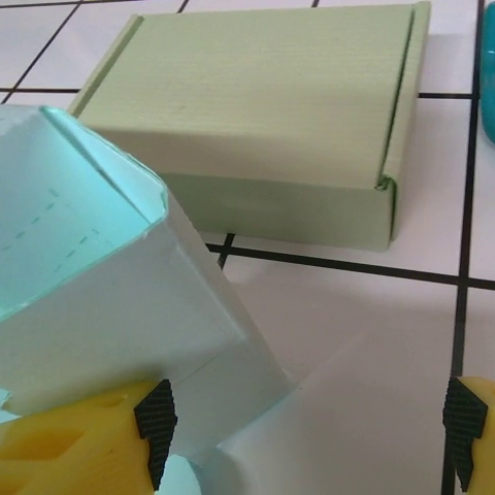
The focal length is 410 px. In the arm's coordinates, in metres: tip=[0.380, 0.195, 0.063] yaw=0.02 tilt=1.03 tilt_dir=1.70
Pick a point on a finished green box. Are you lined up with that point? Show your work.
Finished green box: at (271, 116)
Where the gripper would land if lowered straight down: (337, 435)
Offset right in the picture ≈ -0.013 m
Offset up in the picture ≈ 0.109 m
Picture right, in the arm's axes = (cos(yaw), sin(yaw)) = (cos(0.02), sin(0.02)) = (1.000, 0.020)
Picture up, in the arm's axes = (-sin(yaw), cos(yaw)) = (-0.020, 1.000)
Move = offset right * picture right + offset up * picture up = -0.013 * (1.000, 0.020) + 0.109 * (-0.020, 1.000) = (-0.015, 0.109) m
Goal = tip + move = (0.380, 0.195) + (-0.015, 0.109) = (0.365, 0.304) m
Length of the move = sqrt((-0.015)^2 + 0.109^2) = 0.110 m
Lined up (within 0.02 m)? 0.110 >= 0.02, so no
